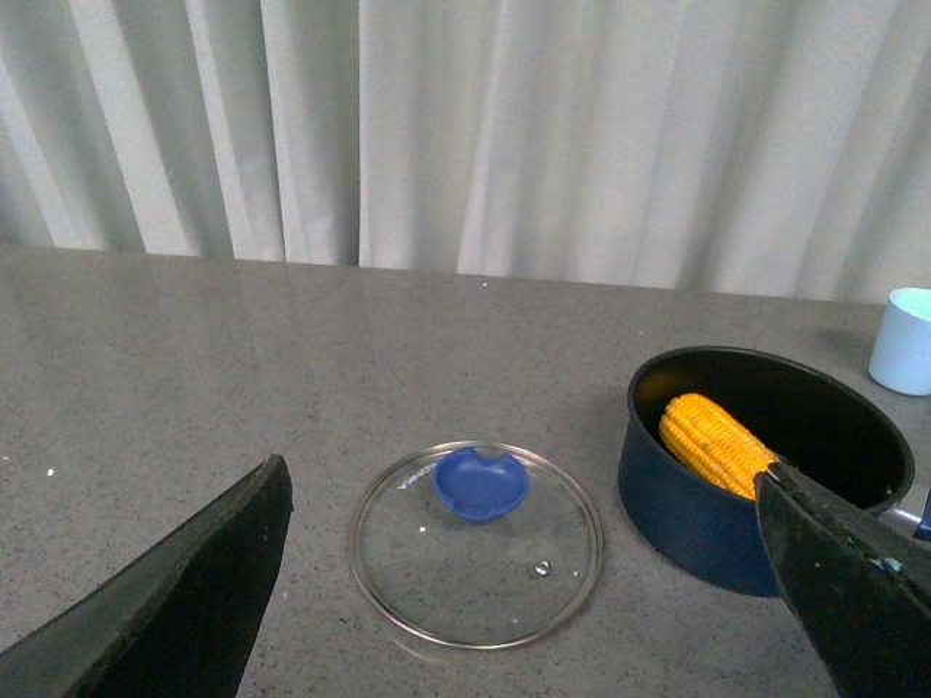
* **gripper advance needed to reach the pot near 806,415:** 27.3 cm.
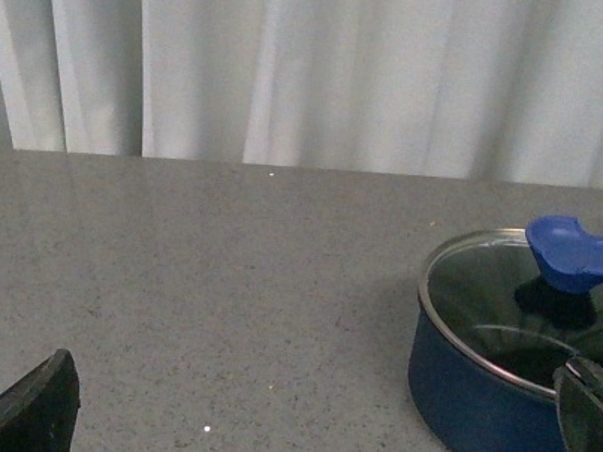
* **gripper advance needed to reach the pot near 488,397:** 17.0 cm.
